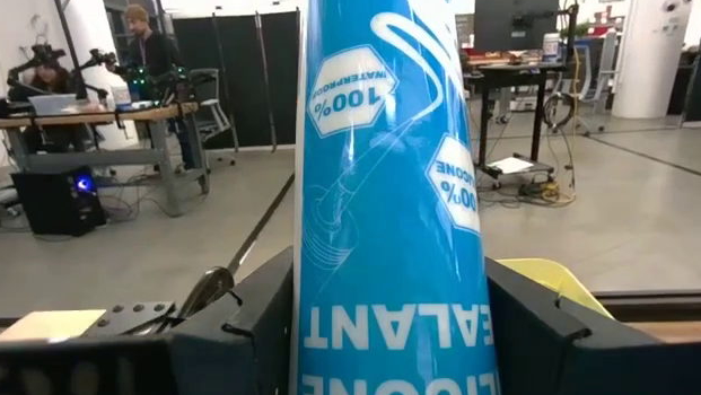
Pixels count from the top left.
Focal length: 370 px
Measured from the camera, the point at (184, 272) is 2.13 m away.
Seen from the camera, of the point at (241, 130) and the point at (274, 237) the further one is the point at (241, 130).
The distance of the point at (403, 252) from the point at (274, 237) is about 2.49 m.
As far as I can tell, the point at (343, 87) is 0.09 m from the camera.
Seen from the camera, the point at (646, 257) lies at a depth of 1.94 m.
As for the point at (656, 283) and the point at (403, 252), the farther away is the point at (656, 283).
